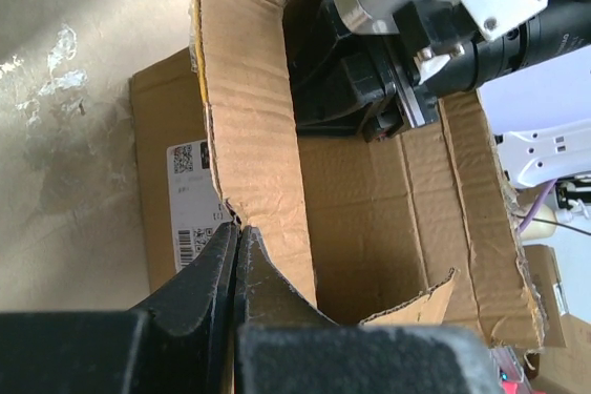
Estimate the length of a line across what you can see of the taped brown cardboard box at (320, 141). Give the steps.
Physical size: about 22.0 cm
Opposite edges: (133, 108), (498, 173)
Size in the image = sqrt((498 - 133)^2 + (173 - 108)^2) = 371 px
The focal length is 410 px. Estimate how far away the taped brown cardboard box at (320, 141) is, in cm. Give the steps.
Depth = focal length * physical size / size in the image = 410 * 22.0 / 371 = 24.3 cm
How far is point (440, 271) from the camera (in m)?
0.228
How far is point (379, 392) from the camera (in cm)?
3.0
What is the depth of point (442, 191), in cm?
23.1
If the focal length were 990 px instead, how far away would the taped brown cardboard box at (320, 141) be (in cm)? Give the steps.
Depth = focal length * physical size / size in the image = 990 * 22.0 / 371 = 58.7 cm
